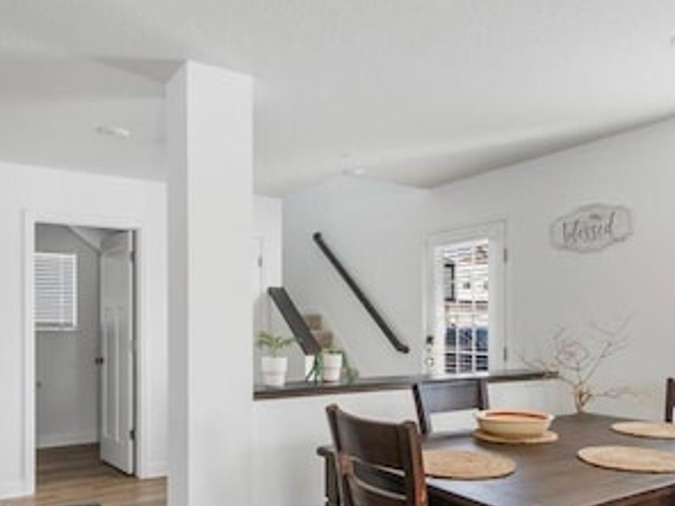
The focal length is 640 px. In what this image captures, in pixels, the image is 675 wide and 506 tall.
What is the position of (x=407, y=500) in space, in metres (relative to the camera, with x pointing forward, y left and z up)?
(1.69, -0.19, -0.68)

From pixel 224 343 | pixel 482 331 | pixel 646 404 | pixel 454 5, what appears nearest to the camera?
pixel 454 5

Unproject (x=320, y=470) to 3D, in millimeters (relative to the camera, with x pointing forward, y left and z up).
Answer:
(3120, 83, -1098)

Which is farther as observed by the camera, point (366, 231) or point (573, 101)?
point (366, 231)

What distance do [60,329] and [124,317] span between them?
1.24 metres

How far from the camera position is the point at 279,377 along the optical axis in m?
3.16

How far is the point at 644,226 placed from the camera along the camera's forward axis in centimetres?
360

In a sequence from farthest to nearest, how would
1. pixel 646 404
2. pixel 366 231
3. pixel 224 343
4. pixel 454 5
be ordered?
1. pixel 366 231
2. pixel 646 404
3. pixel 224 343
4. pixel 454 5

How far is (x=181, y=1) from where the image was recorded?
7.76ft

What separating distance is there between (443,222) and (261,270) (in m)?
1.69

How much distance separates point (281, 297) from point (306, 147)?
6.15ft

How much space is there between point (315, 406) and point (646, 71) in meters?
2.18

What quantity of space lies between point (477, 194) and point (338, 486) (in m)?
3.16

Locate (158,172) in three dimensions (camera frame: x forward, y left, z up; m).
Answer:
(4.83, 1.31, 0.58)

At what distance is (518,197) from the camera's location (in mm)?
4455

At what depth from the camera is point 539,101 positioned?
3298 mm

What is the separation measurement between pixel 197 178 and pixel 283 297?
2.92 m

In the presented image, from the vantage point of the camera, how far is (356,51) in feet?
9.06

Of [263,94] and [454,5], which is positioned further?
[263,94]

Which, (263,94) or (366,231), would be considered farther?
(366,231)

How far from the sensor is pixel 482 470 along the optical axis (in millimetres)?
1921

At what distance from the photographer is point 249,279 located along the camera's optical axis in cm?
292

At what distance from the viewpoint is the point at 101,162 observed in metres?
4.54
